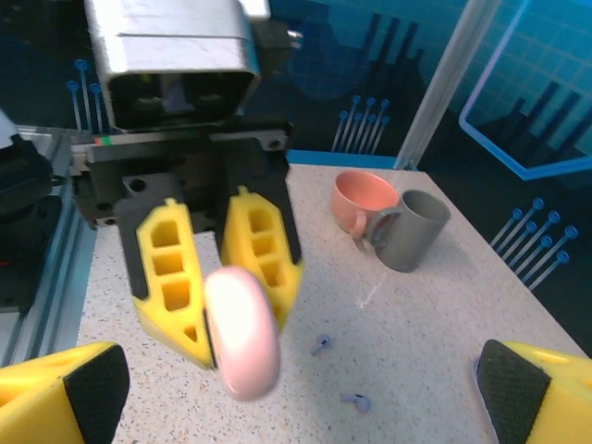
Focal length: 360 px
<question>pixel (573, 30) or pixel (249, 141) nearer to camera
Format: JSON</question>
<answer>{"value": "pixel (249, 141)"}</answer>
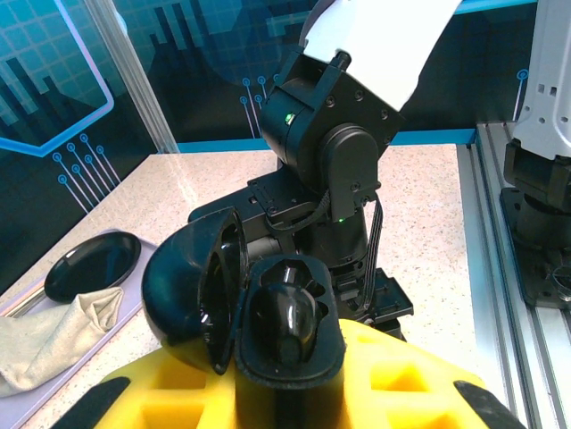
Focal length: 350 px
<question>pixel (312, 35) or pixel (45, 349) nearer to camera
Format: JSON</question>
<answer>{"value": "pixel (312, 35)"}</answer>
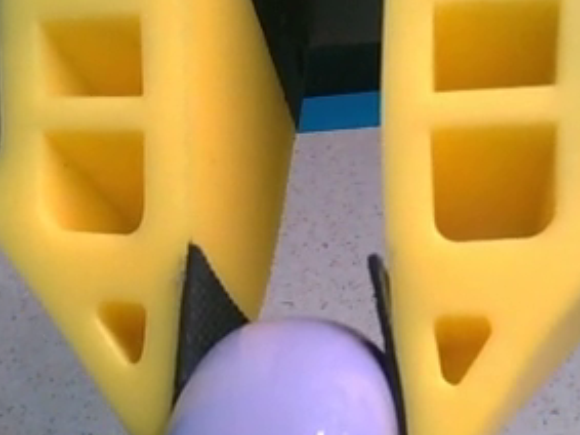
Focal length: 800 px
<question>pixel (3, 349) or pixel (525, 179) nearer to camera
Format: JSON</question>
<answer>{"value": "pixel (525, 179)"}</answer>
